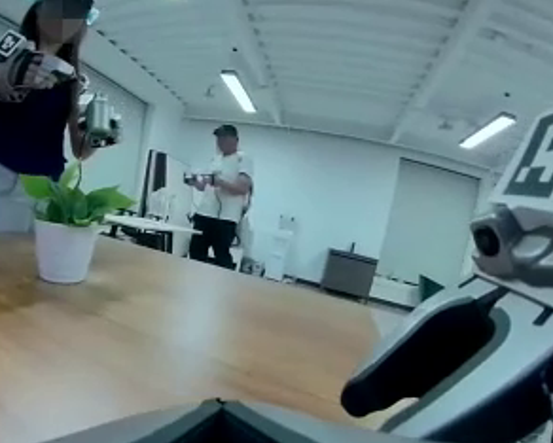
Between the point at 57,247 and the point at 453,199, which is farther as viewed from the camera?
the point at 453,199

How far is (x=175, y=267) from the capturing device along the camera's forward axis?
2.242 ft

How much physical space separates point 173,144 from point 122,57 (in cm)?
188.4

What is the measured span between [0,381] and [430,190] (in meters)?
5.06

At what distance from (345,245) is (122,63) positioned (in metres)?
4.34

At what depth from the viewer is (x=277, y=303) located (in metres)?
0.58

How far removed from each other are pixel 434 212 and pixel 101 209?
4.82 metres

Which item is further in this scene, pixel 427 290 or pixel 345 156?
pixel 345 156

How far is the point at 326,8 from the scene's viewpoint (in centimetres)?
232.5

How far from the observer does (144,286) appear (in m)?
0.47

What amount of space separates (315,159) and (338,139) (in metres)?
0.51

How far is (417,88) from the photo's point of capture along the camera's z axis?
3.20 metres

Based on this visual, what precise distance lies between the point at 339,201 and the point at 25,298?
4607mm

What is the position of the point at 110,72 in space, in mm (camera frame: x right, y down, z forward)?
(-2196, -2153, 3370)

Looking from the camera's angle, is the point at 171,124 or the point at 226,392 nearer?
the point at 226,392

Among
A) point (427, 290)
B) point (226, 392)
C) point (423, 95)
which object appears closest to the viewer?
point (226, 392)

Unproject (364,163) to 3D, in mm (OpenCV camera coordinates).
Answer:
(1421, -934, 4637)

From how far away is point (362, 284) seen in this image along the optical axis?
4.31m

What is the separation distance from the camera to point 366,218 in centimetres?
455.8

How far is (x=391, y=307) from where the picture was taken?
170.59 inches

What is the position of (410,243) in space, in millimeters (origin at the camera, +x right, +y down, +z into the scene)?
(2094, 306, 4403)

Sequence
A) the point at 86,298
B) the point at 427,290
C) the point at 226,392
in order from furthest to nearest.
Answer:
the point at 427,290
the point at 86,298
the point at 226,392

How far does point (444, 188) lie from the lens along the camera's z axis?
172.13 inches
